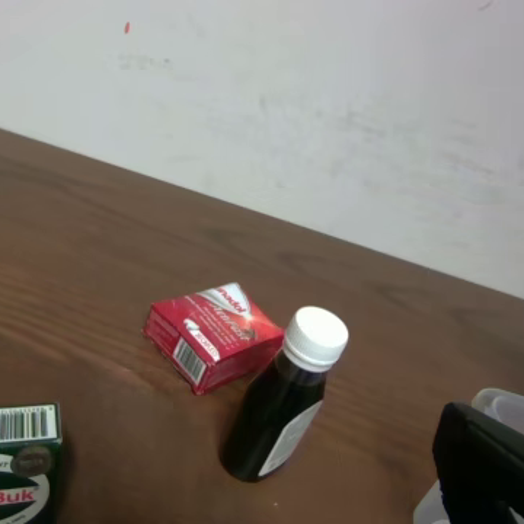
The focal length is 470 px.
Moving the red box @ (x=211, y=329) toward the white cap @ (x=318, y=334): is that a move to the left or to the right in this view? Answer: right
The red box @ (x=211, y=329) doesn't move. Which way, right or left, does the green box @ (x=16, y=497) need to travel in the image to reach it? Answer: right
What camera-frame translation would place the white cap @ (x=318, y=334) exactly where the bottle @ (x=281, y=401) is (left/right, up/down, forward/back)? Answer: left: 0.6 inches, then down: 1.5 inches, then forward: 0.5 inches
